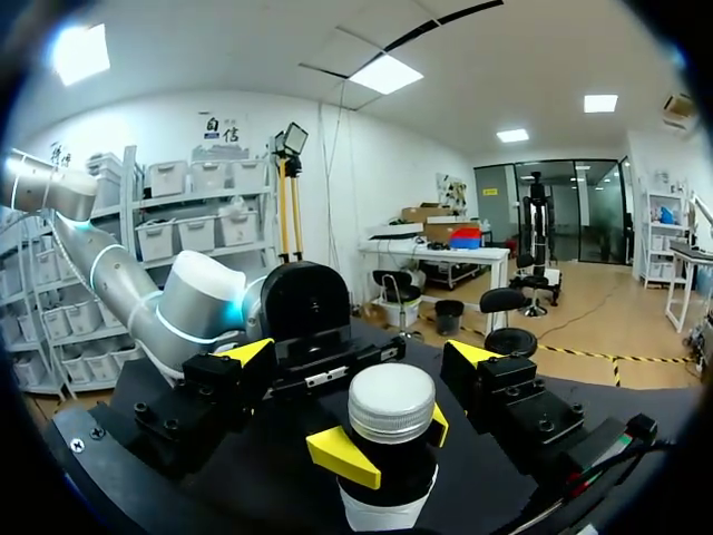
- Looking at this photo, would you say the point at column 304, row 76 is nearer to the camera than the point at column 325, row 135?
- Yep
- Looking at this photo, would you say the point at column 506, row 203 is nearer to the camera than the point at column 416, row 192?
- Nope
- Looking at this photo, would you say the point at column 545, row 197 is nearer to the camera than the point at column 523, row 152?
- Yep
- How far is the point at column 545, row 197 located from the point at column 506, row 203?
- 2.59 metres
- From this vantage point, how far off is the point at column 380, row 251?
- 2.25 metres
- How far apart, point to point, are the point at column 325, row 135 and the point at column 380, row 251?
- 1.44 metres
